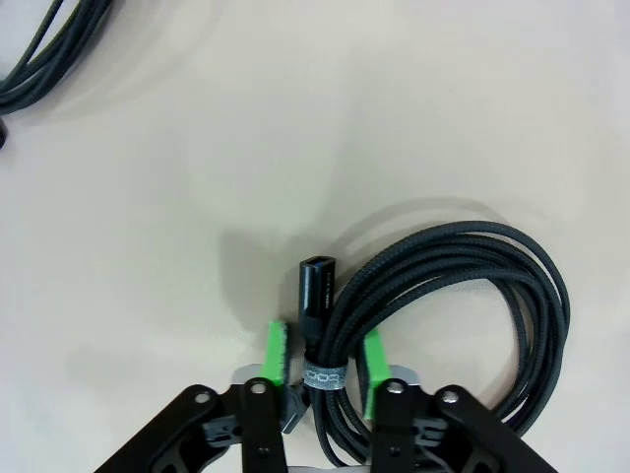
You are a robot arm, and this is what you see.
Prompt: Judging by the image, how wide do you think the black plug at (318, 285) is in cm? Digits only.
Response: 1.3

Prompt: the depth at the black plug at (318, 285) in cm? Digits only.
Response: 13.5

Prompt: Let me know the length of the black plug at (318, 285). Measure in cm. Digits only.
Response: 3.7

